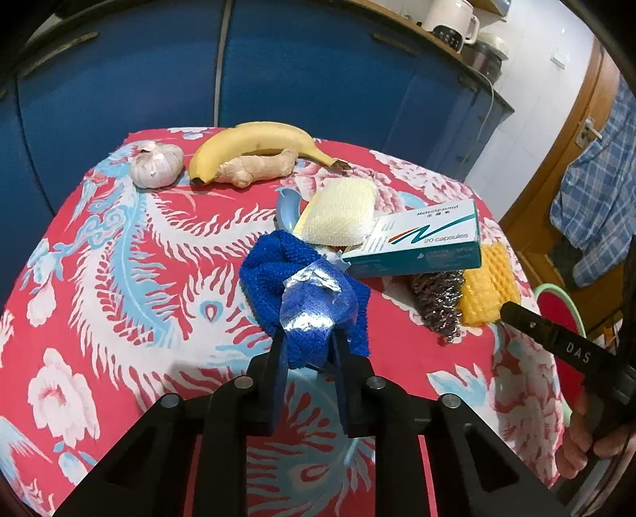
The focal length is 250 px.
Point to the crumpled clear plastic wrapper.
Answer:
[314, 302]

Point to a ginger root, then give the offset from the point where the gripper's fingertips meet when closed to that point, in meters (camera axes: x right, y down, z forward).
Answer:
(256, 167), offset (-0.049, -0.128, 0.071)

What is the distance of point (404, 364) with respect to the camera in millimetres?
139

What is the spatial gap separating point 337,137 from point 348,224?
489mm

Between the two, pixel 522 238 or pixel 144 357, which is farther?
pixel 522 238

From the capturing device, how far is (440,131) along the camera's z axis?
67.4cm

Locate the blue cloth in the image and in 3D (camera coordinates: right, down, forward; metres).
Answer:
(266, 282), at (-0.024, 0.005, 0.127)

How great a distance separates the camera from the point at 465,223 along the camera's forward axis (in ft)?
0.385

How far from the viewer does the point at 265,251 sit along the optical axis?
0.134 m

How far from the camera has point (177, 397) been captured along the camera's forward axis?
0.064m

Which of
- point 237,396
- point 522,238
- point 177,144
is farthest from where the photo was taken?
point 522,238

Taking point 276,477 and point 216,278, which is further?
point 216,278

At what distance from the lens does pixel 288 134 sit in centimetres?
23.5

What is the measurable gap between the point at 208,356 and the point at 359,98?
1.925ft

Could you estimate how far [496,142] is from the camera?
0.849 meters

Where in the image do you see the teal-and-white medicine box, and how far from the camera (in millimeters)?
[421, 247], 125 millimeters

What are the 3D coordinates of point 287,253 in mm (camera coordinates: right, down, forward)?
(-13, -10, 132)

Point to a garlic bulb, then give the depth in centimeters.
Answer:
(157,165), 16.6 centimeters

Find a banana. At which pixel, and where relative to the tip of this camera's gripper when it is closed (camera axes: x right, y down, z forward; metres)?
(254, 143), offset (-0.059, -0.166, 0.092)

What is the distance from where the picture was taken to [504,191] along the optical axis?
3.031 feet

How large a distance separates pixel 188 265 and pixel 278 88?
40.8 centimetres

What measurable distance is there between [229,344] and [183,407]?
0.063m

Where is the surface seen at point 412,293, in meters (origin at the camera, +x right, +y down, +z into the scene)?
(0.075, 0.016, 0.174)
